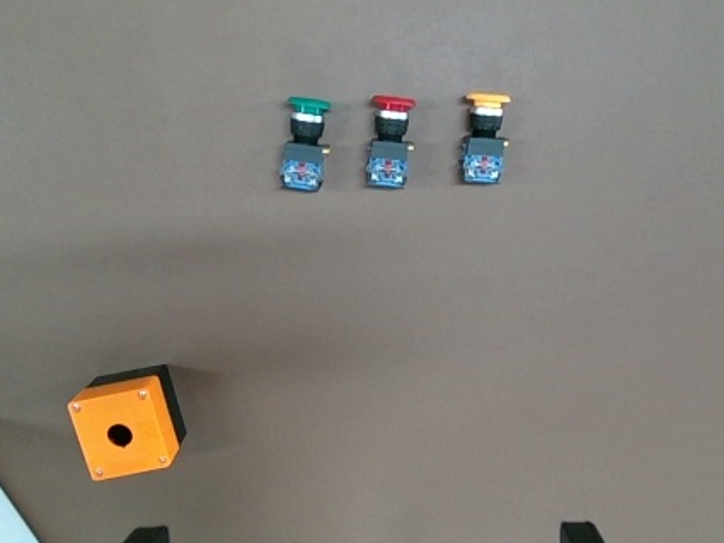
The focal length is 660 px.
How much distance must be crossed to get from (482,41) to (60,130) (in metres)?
0.38

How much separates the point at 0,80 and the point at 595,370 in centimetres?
60.7

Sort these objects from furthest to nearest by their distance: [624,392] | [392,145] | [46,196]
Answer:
[624,392] > [46,196] > [392,145]

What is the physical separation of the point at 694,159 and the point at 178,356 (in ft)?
1.73

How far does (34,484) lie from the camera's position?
2.188ft

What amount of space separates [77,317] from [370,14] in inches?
15.15

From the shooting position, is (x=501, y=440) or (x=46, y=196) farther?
(x=501, y=440)

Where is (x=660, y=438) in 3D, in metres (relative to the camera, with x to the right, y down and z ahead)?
(0.314, 0.176, 0.665)

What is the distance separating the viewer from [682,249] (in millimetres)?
623

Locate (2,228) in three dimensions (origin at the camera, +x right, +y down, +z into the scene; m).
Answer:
(-0.322, -0.038, 0.615)

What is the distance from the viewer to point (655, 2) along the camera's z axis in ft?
1.89

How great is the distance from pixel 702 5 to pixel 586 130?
0.486 feet

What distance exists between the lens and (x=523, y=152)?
1.976ft

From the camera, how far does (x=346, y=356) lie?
0.64 m

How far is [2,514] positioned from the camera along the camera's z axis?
2.127 ft

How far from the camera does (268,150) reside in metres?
0.60

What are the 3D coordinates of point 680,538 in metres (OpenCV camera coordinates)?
(0.352, 0.295, 0.690)

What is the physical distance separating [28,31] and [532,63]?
1.422 feet

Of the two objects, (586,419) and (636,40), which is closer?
(636,40)

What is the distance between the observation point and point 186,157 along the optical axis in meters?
0.60

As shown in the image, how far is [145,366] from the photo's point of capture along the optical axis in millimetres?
644

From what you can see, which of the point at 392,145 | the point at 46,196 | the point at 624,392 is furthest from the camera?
the point at 624,392

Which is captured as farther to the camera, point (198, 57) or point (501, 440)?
point (501, 440)
